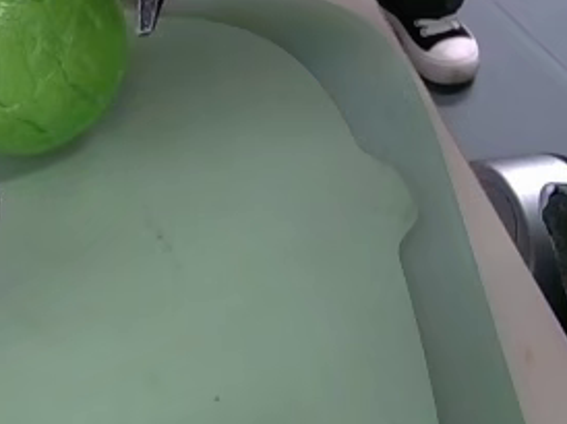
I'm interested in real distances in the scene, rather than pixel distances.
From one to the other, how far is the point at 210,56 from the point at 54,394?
13.6cm

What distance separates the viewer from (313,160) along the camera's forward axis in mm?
265

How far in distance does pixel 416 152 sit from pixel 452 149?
0.011m

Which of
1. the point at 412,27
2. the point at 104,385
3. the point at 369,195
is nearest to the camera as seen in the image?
the point at 104,385

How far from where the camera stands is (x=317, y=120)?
276 mm

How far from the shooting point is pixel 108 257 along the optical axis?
24.0cm

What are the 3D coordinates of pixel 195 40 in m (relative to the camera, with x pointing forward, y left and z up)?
(0.299, 0.033, 0.064)

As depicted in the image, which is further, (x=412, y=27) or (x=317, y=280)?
(x=412, y=27)

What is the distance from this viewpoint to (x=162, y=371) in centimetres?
21.9

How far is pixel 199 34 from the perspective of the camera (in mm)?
301

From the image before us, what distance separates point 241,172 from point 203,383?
0.238 ft

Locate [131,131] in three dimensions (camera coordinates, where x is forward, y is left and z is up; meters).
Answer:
(0.270, 0.051, 0.027)

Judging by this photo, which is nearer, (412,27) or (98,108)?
(98,108)

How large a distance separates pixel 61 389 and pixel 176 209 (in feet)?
0.216

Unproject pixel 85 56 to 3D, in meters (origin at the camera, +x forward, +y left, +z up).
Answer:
(0.230, 0.057, 0.045)

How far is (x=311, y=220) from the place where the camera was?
0.250 metres

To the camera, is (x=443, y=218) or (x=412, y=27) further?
(x=412, y=27)

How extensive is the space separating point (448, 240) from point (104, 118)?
0.119 m

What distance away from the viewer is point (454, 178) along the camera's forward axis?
26.0cm

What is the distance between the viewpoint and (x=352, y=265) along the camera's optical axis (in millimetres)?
241

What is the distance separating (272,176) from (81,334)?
7.8cm

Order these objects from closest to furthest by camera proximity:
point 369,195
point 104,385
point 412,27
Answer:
point 104,385 < point 369,195 < point 412,27

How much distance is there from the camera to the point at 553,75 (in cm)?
122.6
